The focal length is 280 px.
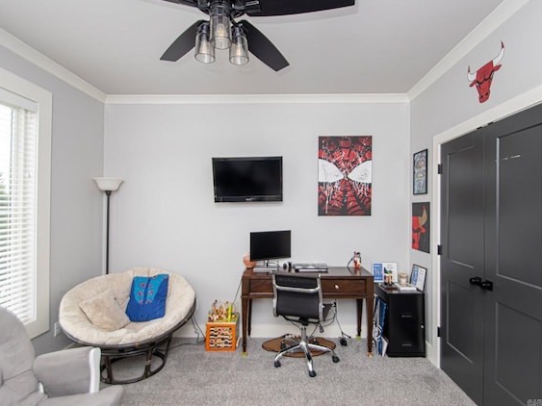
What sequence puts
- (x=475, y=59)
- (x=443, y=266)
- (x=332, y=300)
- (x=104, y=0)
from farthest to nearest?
1. (x=332, y=300)
2. (x=443, y=266)
3. (x=475, y=59)
4. (x=104, y=0)

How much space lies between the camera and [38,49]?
233cm

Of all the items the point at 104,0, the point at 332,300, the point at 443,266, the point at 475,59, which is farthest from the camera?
the point at 332,300

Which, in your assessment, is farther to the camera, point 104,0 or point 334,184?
point 334,184

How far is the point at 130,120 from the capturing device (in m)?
3.32

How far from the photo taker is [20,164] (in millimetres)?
2328

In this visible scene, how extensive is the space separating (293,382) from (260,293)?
82cm

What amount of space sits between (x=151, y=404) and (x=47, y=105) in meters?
2.67

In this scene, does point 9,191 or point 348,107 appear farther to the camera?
point 348,107

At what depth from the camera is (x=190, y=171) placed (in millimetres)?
3315

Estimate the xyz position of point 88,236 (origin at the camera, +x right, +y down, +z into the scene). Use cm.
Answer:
(-200, 36, 306)

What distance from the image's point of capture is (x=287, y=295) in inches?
104

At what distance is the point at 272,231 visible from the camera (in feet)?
10.4

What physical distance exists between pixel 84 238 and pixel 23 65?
1658 millimetres

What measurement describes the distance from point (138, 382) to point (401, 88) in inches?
151

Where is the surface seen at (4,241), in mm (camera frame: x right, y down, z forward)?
(-2109, 308, 2207)

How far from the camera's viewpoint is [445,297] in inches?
99.9

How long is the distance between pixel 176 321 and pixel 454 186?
269cm

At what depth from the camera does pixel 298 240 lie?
10.8 ft

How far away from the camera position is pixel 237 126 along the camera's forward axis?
3.32 meters

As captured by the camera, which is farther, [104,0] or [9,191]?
[9,191]

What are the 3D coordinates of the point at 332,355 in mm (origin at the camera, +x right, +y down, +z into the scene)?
(593, 1473, 2734)

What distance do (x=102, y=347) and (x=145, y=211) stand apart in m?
1.52
